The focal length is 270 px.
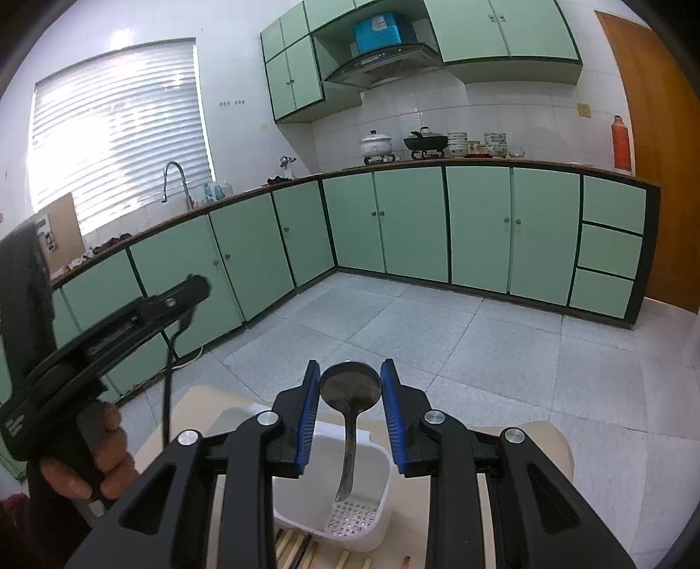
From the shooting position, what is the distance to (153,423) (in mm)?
906

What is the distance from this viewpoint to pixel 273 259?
163.9 cm

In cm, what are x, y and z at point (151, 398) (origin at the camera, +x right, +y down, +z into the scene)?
(-105.4, 53.4, 106.0)

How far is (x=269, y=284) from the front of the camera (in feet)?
5.403

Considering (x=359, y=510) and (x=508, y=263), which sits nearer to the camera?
(x=359, y=510)

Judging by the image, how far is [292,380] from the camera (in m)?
1.117

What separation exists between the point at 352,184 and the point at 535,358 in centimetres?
146.3

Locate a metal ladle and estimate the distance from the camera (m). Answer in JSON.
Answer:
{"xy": [348, 385], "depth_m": 0.117}

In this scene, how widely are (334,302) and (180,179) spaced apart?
140.1 centimetres

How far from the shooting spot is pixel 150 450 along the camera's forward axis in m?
0.275

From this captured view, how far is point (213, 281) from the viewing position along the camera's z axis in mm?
1339

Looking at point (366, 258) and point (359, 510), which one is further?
point (366, 258)

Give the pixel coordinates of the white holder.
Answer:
[376, 489]

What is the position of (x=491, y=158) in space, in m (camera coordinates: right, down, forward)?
(0.678, -0.670, 1.031)

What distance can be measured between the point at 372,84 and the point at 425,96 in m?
0.469

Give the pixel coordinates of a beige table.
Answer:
(543,442)

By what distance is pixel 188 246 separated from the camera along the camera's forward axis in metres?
1.195

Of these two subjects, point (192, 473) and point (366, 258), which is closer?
point (192, 473)

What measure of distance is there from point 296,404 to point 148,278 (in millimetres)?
1404

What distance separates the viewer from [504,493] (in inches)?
1.95
